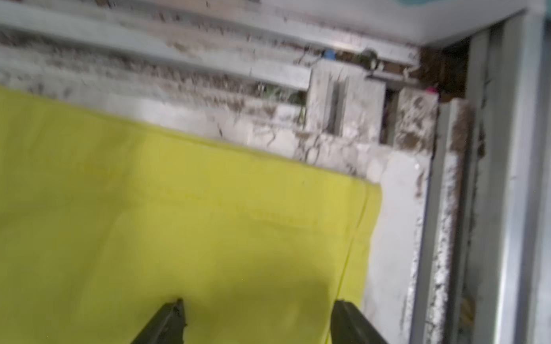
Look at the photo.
(1) How far away does the spot at <422, 259> sit from the point where this was shot? Reply in plain English.
Solution: Depth: 0.141 metres.
(2) Which has the larger depth value, the spot at <152, 1> or the spot at <86, 61>? Reply in plain English.
Solution: The spot at <152, 1>, by depth.
(3) Tell me how much more distant the spot at <392, 314> is than the spot at <235, 274>. Reply in plain English.
Solution: Roughly 0.022 metres farther from the camera.
(4) Estimate depth: the spot at <251, 323>. Reply in plain English.
Solution: The depth is 0.100 metres.
